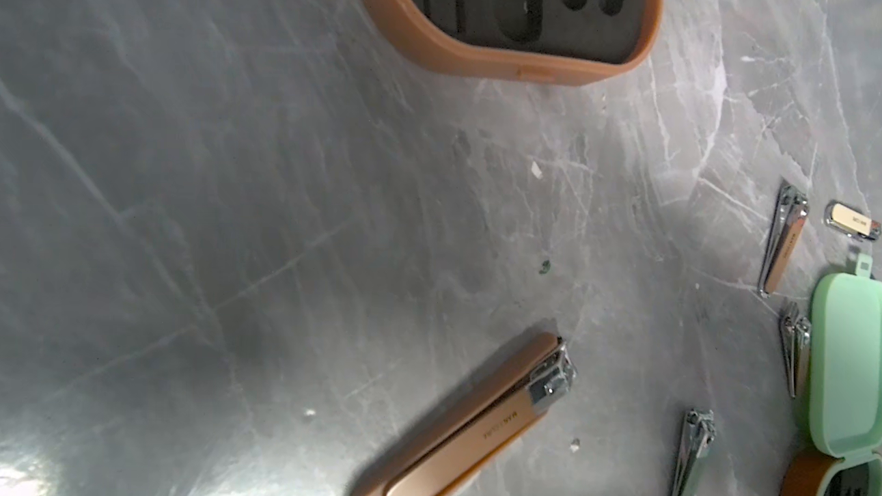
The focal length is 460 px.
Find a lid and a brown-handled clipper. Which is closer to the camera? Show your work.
Lid: at (850, 303), depth ≈ 30.9 cm
Brown-handled clipper: at (436, 462), depth ≈ 14.2 cm
Compare the depths: 14.2 < 30.9
Closer to the camera: brown-handled clipper
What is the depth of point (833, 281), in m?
0.285
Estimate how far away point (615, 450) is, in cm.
19.8
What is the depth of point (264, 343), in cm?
12.1
